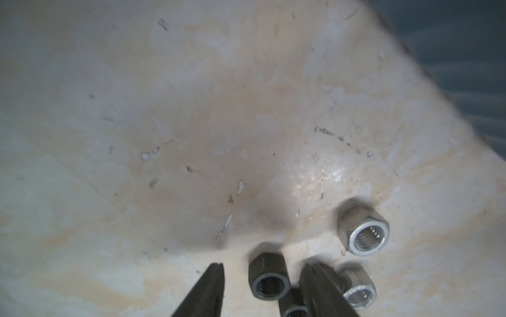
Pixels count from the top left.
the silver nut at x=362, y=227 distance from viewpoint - 9.4 cm
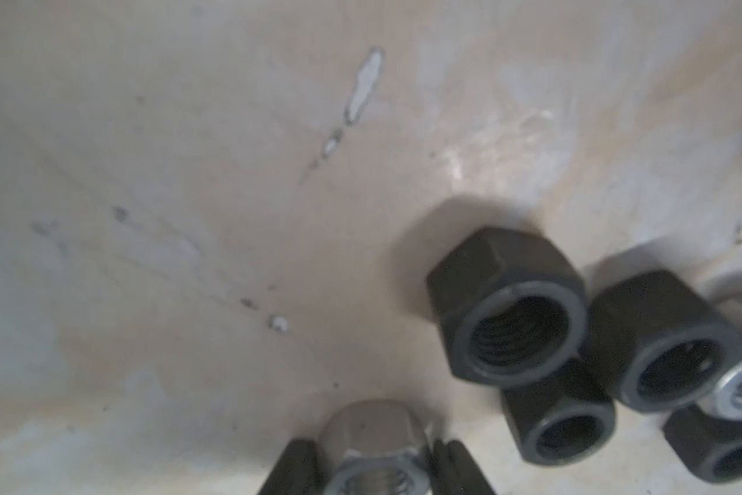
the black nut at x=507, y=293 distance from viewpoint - 5.8 cm
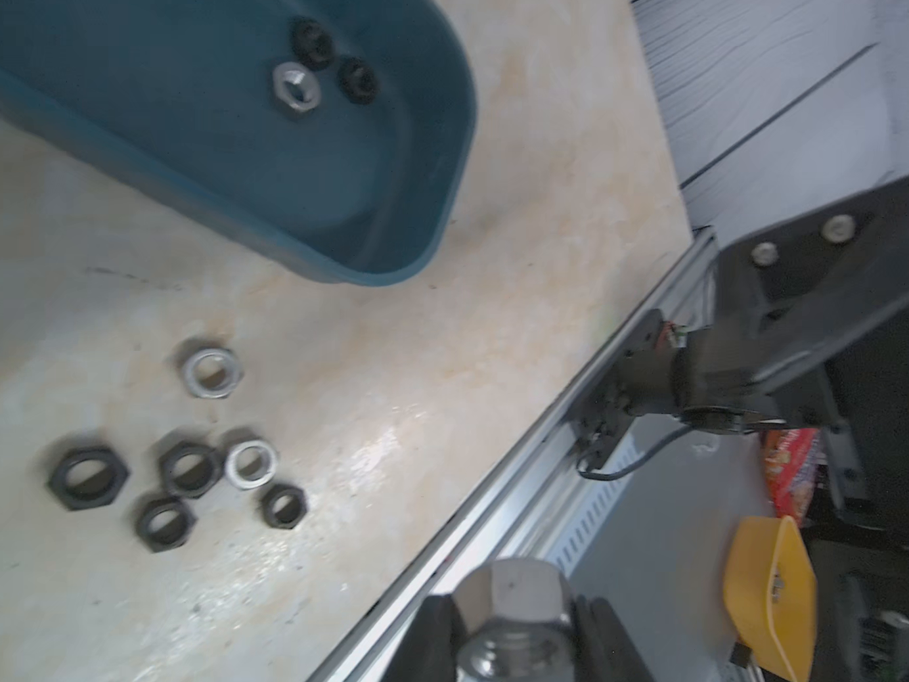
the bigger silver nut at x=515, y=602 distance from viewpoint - 8.1 cm
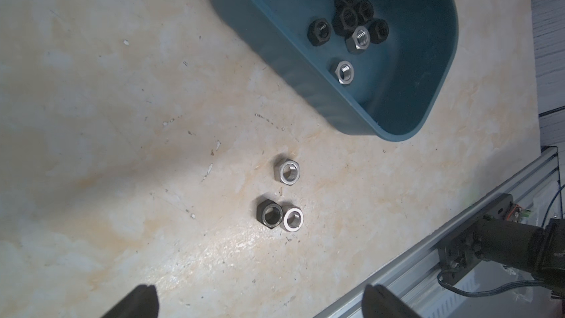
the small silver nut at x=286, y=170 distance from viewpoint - 23.4 cm
